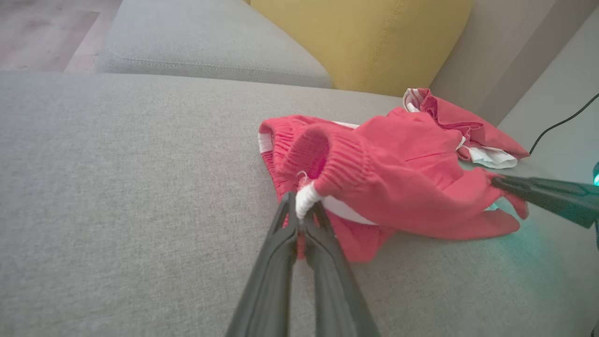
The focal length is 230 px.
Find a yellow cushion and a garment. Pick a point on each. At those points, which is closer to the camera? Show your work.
Yellow cushion: pixel (381, 41), depth ≈ 57.3 cm
Garment: pixel (489, 149), depth ≈ 35.0 cm
Comparison: 35.0 < 57.3
Closer: garment
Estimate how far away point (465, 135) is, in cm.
33.3
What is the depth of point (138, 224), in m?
0.147
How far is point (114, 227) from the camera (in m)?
0.142
